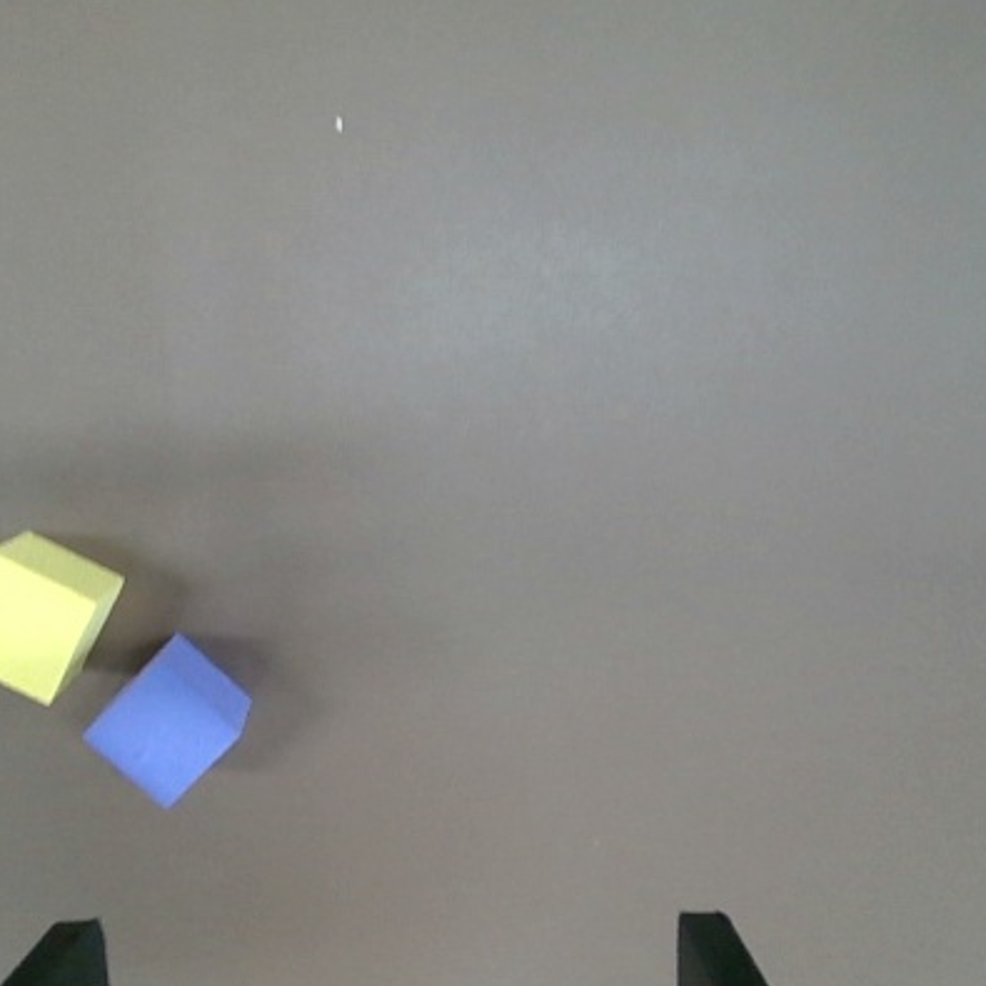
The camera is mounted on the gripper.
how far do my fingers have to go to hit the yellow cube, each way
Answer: The move is 206 millimeters to the left, 2 millimeters up and 336 millimeters forward.
